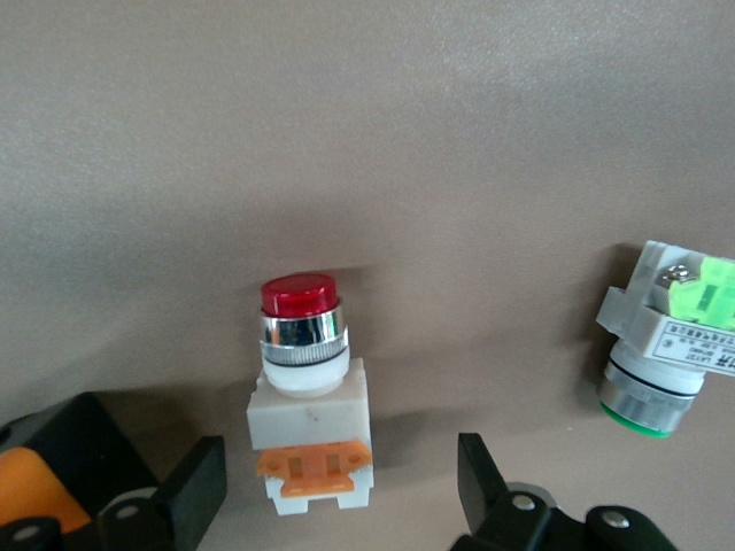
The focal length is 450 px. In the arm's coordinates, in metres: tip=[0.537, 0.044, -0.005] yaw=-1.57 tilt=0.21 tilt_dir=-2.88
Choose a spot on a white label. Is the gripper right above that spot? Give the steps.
White label: pixel (695, 344)
Going straight down, the gripper lands at: (343, 448)
Error right in the image: about 0.111 m
Error up in the image: about 0.047 m
Image right, in the arm's axes = (cos(yaw), sin(yaw)) = (cos(-1.57), sin(-1.57)) = (0.001, -1.000)
Image up, in the arm's axes = (-sin(yaw), cos(yaw)) = (1.000, 0.001)
Move = error right * image right + error up * image up = 0.111 * (0.001, -1.000) + 0.047 * (1.000, 0.001) = (0.047, -0.111) m
New position = tip + move = (0.537, 0.044) + (0.047, -0.111) = (0.584, -0.067) m
Length of the move = sqrt(0.047^2 + (-0.111)^2) = 0.121 m
Lined up (within 0.02 m)? 0.121 >= 0.02, so no
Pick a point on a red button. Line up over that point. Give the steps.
Red button: pixel (300, 295)
Going straight down, the gripper lands at: (343, 448)
Error right in the image: about -0.010 m
Error up in the image: about 0.066 m
Image right, in the arm's axes = (cos(yaw), sin(yaw)) = (cos(-1.57), sin(-1.57)) = (0.001, -1.000)
Image up, in the arm's axes = (-sin(yaw), cos(yaw)) = (1.000, 0.001)
Move = error right * image right + error up * image up = -0.010 * (0.001, -1.000) + 0.066 * (1.000, 0.001) = (0.066, 0.010) m
New position = tip + move = (0.537, 0.044) + (0.066, 0.010) = (0.603, 0.054) m
Length of the move = sqrt(0.066^2 + 0.010^2) = 0.067 m
Lined up before the move (within 0.02 m)? 0.067 >= 0.02, so no
